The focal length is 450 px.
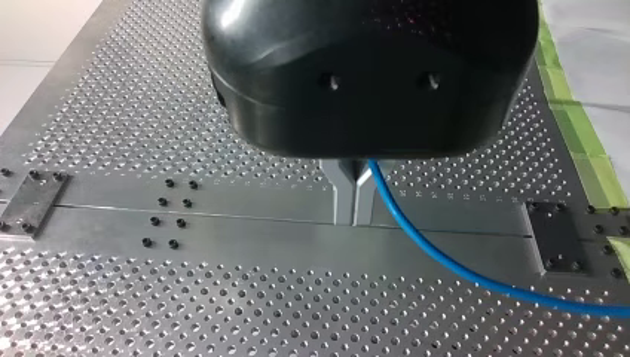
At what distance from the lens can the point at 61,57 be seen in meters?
0.75

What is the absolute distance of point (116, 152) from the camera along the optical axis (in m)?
0.61

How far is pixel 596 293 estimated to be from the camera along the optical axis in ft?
1.60

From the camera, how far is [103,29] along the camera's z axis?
80.5 cm

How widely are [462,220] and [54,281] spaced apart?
466 mm

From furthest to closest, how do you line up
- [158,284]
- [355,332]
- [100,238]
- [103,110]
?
[103,110] → [100,238] → [158,284] → [355,332]

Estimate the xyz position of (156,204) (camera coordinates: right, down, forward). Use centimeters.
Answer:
(-20.0, 1.5, 55.3)

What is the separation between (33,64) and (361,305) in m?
0.66

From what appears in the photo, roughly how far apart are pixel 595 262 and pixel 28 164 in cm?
70.6

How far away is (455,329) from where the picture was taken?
0.46 metres

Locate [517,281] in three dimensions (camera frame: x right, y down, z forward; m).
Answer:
(0.216, 0.098, 0.496)

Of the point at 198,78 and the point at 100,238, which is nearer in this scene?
the point at 100,238

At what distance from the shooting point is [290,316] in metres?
0.46

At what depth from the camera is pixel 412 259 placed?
0.51 meters

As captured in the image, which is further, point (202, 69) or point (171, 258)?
point (202, 69)

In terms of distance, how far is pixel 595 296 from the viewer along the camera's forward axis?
48.7 cm

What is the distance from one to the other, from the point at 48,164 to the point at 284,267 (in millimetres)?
350

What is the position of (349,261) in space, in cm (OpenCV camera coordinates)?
(3.4, 7.7, 50.7)

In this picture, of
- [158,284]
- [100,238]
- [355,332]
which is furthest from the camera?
[100,238]

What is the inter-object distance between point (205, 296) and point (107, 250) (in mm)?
131

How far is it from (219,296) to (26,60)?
570 mm

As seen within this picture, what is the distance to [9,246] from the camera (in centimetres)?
51.0
